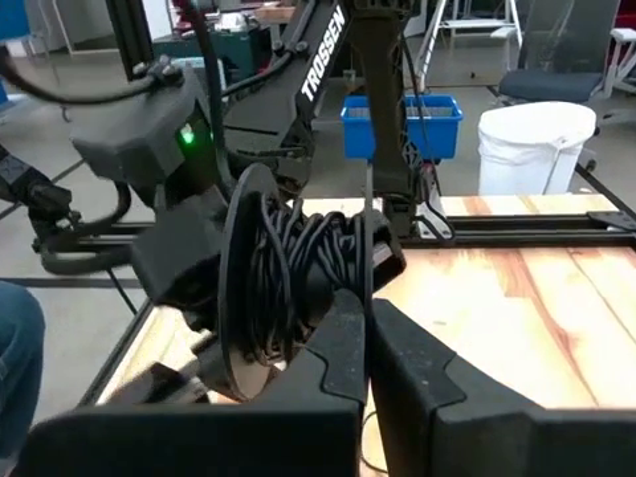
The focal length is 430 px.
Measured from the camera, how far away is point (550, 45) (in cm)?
259.8

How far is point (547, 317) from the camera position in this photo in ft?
1.786

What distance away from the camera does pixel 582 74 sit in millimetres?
2434

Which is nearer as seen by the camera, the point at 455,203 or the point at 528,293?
the point at 528,293

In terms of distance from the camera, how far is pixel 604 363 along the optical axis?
1.560ft

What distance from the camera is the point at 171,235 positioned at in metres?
0.205

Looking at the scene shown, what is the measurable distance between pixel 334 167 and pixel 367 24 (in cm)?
225.7

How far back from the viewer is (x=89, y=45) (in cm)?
540.6

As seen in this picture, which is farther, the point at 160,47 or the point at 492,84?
the point at 492,84

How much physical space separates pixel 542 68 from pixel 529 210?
2.377 m

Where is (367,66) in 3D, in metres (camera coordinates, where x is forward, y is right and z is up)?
(0.507, 0.059, 0.203)

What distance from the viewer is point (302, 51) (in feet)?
1.206

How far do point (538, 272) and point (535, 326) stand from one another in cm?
11.9

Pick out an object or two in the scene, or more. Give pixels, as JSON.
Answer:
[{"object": "coil", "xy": [285, 270]}]

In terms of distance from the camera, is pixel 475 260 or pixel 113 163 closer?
pixel 113 163

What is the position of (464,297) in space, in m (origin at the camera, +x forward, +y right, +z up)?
(0.588, 0.202, -0.082)

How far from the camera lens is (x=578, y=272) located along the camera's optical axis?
614 millimetres

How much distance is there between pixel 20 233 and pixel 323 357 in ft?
9.319
